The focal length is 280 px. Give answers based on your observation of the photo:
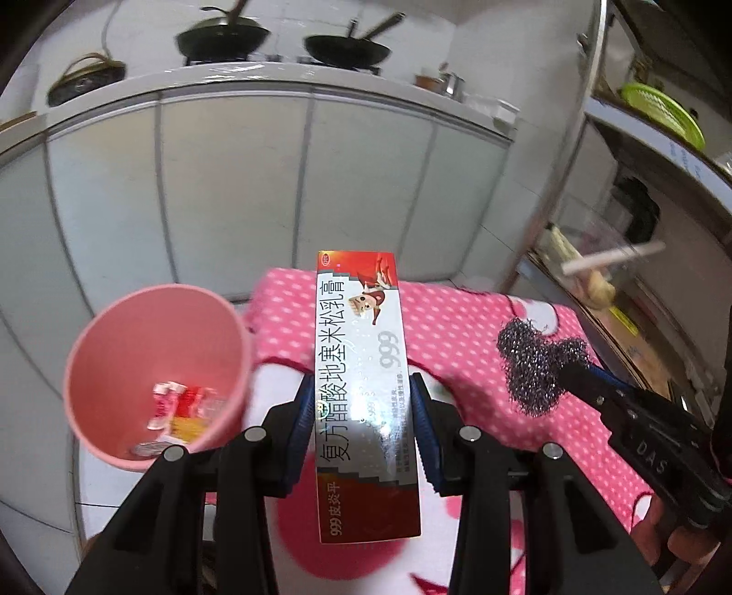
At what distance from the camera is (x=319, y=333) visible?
0.12 m

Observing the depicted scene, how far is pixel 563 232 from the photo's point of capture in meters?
0.46

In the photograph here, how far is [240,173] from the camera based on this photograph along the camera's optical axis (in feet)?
2.05

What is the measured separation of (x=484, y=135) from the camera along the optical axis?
0.79 m

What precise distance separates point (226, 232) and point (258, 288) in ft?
1.61

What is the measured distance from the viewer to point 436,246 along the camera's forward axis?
3.609 ft

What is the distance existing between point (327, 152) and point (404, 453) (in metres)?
0.77

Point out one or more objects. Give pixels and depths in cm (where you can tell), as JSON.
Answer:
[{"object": "metal shelf rack", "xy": [662, 145]}, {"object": "scourer", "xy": [535, 366], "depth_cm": 15.1}, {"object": "pink bin", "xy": [156, 366], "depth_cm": 31.3}, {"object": "pink spotted cloth", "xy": [458, 330], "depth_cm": 33.6}, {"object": "green basket", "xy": [662, 110]}]

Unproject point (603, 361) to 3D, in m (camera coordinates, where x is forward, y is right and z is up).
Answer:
(0.380, 0.452, -0.096)

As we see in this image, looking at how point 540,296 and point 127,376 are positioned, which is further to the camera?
point 540,296

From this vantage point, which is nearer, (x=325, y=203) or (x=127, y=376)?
(x=127, y=376)

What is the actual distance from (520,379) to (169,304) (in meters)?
0.37

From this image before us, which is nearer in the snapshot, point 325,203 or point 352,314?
point 352,314

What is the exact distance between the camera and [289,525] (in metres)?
0.15

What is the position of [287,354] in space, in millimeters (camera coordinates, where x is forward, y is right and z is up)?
(255, -71, -42)

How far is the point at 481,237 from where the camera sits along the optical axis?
112.1 centimetres

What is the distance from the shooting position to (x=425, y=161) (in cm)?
80.4

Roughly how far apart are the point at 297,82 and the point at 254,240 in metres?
0.47
